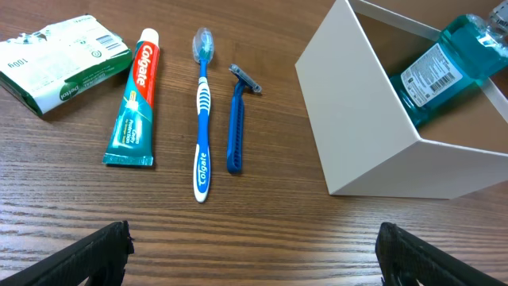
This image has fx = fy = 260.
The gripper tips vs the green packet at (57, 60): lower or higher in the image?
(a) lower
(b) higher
a

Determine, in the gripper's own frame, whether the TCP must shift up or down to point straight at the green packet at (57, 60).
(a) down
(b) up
b

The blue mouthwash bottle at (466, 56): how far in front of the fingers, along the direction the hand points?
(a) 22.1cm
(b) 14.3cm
a

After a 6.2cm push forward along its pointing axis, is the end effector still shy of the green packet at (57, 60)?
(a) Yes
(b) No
a

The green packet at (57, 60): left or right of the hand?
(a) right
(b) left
b

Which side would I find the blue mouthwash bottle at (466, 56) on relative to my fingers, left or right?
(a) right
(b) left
a

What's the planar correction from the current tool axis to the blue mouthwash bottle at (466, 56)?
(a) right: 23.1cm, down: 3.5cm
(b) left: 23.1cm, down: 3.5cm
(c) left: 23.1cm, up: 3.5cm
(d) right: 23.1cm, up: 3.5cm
d

